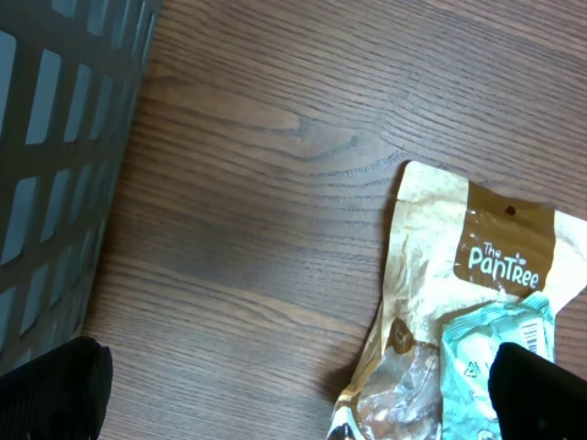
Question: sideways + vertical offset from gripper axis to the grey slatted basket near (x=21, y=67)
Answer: 7.5 centimeters to the left; 6.2 centimeters up

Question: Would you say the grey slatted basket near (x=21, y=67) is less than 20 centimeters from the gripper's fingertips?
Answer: Yes

